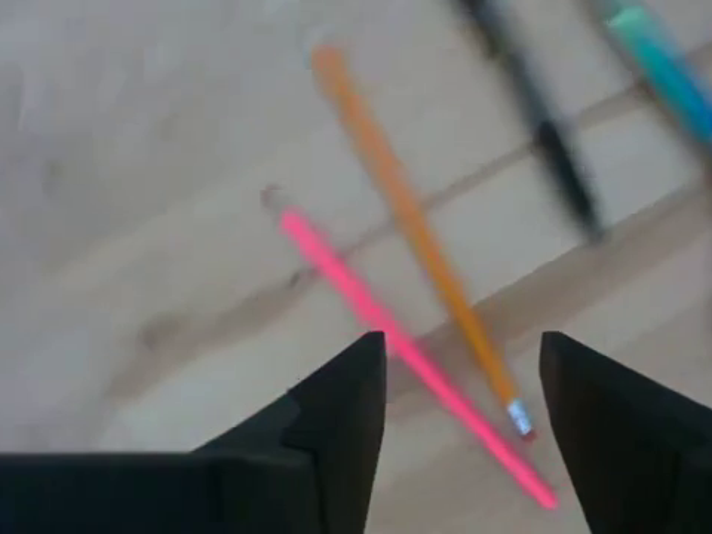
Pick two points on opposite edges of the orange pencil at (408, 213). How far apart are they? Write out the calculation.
Real size ~ 17.7 cm
Edges: (319, 48), (529, 437)
Size in the image = sqrt((529 - 319)**2 + (437 - 48)**2) = 442 px
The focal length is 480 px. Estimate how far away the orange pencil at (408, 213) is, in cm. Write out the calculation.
Distance from the camera = focal length * real size / size in the image = 480 * 17.7 / 442 = 19.2 cm
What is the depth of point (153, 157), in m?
0.18
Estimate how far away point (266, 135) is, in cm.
18.6
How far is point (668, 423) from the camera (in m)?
0.06
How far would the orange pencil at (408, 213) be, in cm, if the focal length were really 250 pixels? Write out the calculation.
Distance from the camera = focal length * real size / size in the image = 250 * 17.7 / 442 = 10.0 cm
